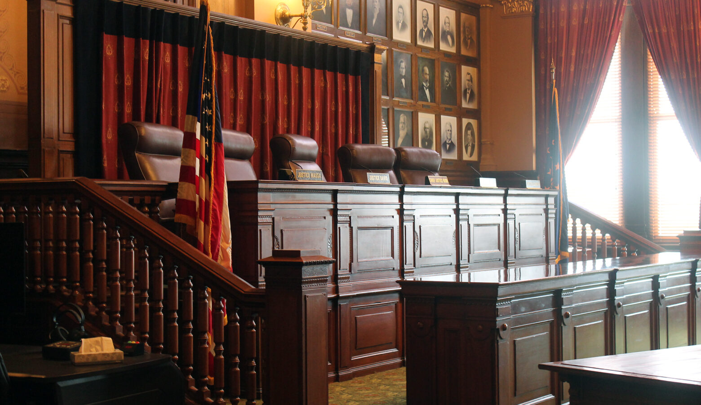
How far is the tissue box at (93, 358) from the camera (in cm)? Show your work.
Endpoints: (70, 359), (123, 356)
Actual span: about 22.9 cm
Span in the image = sqrt((123 - 70)^2 + (359 - 356)^2) = 53 px
Focal length: about 680 px
Distance = focal length * actual span / span in the image = 680 * 22.9 / 53 = 293.8 cm
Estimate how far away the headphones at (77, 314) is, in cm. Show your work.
Endpoints: (69, 302), (69, 340)
Actual span: about 17.9 cm
Span in the image = 340 - 302 = 38 px
Distance = focal length * actual span / span in the image = 680 * 17.9 / 38 = 320.3 cm
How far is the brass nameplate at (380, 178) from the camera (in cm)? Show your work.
Endpoints: (367, 177), (389, 178)
Actual span: about 19.5 cm
Span in the image = sqrt((389 - 367)^2 + (178 - 177)^2) = 22 px
Distance = focal length * actual span / span in the image = 680 * 19.5 / 22 = 602.7 cm
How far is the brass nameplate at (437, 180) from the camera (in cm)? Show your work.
Endpoints: (425, 180), (448, 180)
Actual span: about 21.3 cm
Span in the image = 448 - 425 = 23 px
Distance = focal length * actual span / span in the image = 680 * 21.3 / 23 = 629.7 cm
